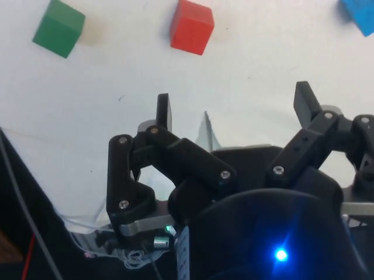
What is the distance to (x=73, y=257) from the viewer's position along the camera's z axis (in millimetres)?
1055

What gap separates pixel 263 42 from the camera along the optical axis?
0.56 m

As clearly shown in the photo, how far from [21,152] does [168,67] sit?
352 millimetres

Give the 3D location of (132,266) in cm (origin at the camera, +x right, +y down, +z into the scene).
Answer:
(-17.0, 36.7, 108.6)

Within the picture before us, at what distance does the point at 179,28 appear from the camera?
0.48 meters

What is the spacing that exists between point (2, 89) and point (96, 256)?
25.51 inches

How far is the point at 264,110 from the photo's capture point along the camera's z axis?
667 millimetres

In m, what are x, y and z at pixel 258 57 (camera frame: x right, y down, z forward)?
(0.115, -0.146, 0.582)

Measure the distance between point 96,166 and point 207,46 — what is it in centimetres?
35.6

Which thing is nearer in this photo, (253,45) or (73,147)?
(253,45)

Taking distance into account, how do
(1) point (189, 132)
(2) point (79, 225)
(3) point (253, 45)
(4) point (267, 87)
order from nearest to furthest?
(3) point (253, 45)
(4) point (267, 87)
(1) point (189, 132)
(2) point (79, 225)

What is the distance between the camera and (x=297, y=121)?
2.265ft

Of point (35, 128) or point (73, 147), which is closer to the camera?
point (35, 128)

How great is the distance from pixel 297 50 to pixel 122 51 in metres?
0.28

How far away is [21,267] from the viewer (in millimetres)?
1146

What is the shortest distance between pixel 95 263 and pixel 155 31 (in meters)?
0.80

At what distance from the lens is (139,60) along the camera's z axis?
1.879 feet

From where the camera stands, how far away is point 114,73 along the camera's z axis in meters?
0.59

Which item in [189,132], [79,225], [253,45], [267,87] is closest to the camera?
[253,45]

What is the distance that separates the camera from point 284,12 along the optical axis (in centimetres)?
53.0

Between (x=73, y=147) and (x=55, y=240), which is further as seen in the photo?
(x=55, y=240)

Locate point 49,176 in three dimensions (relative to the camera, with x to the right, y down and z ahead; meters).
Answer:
(-0.299, 0.065, 0.771)

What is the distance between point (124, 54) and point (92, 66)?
58 millimetres
